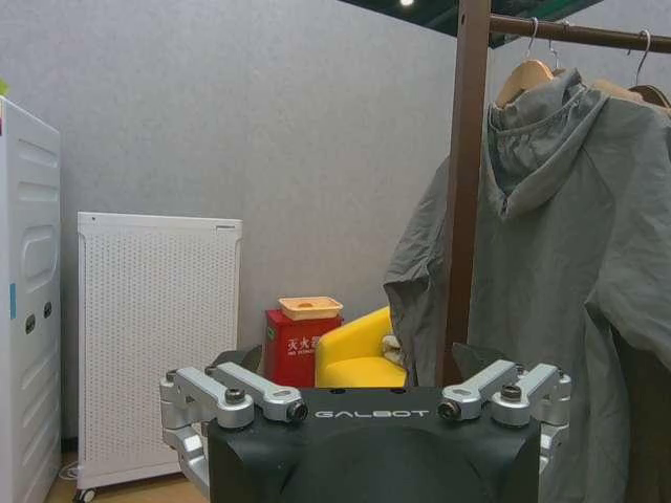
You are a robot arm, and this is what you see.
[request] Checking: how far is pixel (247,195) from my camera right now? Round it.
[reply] 2.0 m
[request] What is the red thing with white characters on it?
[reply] It's a fire extinguisher box.
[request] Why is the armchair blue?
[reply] The armchair isn't blue; it's yellow.
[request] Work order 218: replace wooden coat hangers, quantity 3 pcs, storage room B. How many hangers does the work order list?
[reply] 3 pcs
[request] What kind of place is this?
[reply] It's an indoor room with plain grey walls.
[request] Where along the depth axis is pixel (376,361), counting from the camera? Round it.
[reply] 1.9 m
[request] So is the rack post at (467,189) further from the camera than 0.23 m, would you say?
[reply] yep
